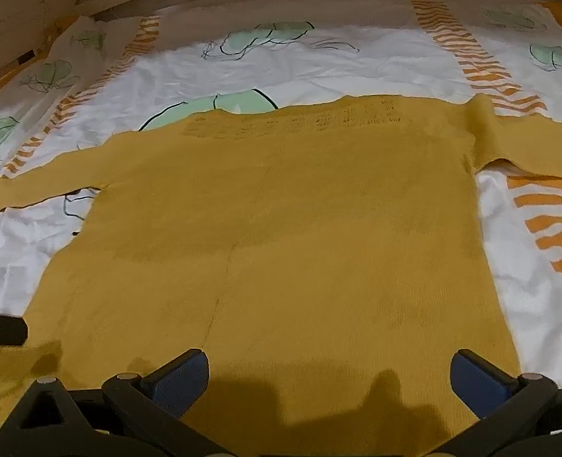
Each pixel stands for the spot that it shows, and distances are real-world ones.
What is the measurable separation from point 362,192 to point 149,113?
0.391m

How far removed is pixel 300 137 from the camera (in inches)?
14.63

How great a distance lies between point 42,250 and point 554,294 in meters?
0.440

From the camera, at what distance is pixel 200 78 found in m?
0.617

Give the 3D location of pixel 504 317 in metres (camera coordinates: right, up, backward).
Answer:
(0.125, -0.048, -0.179)

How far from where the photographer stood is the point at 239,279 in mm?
237

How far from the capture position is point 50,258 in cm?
31.3

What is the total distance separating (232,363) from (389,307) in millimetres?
93

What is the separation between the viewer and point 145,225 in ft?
1.023

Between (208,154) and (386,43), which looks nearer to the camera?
(208,154)

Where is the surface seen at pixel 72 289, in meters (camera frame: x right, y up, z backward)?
(-0.170, -0.044, -0.266)

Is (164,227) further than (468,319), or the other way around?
(164,227)

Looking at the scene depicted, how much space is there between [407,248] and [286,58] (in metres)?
0.477

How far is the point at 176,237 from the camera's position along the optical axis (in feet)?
0.943

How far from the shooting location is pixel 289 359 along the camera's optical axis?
18.8 centimetres

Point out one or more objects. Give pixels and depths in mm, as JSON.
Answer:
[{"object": "mustard sweater", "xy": [327, 240], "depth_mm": 250}]

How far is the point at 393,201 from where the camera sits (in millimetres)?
272
